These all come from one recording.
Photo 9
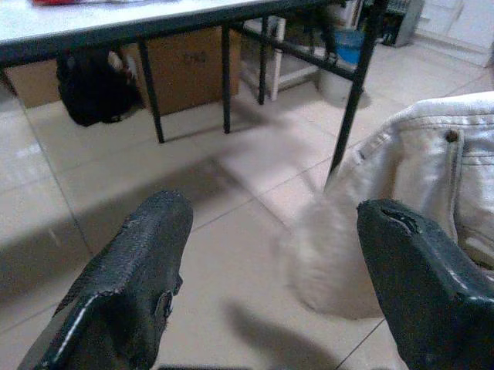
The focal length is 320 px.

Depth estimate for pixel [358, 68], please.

77.0cm.

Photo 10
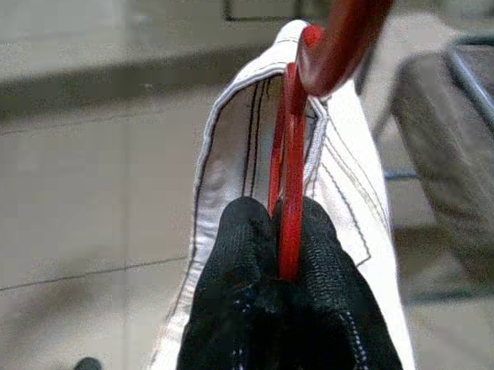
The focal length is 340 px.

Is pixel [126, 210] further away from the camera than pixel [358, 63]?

Yes.

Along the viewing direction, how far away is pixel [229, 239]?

7.0cm.

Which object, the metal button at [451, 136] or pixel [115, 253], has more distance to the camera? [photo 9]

The metal button at [451, 136].

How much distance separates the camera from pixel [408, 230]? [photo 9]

7.4cm.

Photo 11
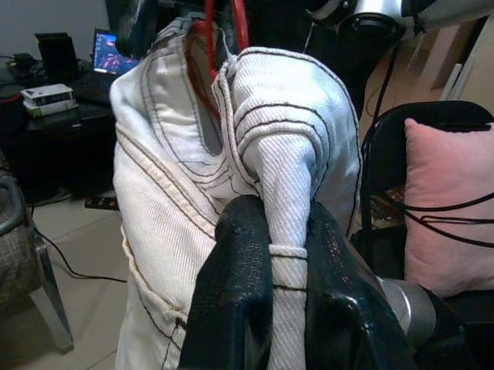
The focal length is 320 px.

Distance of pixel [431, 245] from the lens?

63.4cm.

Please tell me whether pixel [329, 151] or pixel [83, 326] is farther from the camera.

Pixel [83, 326].

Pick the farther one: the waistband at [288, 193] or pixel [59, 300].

Pixel [59, 300].

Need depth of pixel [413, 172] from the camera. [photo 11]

66.1cm.

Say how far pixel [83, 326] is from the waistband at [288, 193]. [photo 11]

106.2cm.

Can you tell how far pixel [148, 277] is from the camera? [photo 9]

6.5cm.

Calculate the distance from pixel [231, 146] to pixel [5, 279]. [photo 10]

96.9cm.

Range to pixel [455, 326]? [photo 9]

6.0cm.

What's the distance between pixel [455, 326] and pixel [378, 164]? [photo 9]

24.6cm.

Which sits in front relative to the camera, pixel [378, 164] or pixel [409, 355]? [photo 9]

Pixel [409, 355].

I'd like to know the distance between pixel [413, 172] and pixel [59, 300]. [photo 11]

106.0cm.

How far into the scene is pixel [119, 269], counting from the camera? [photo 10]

86.2cm.

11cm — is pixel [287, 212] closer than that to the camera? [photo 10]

Yes.

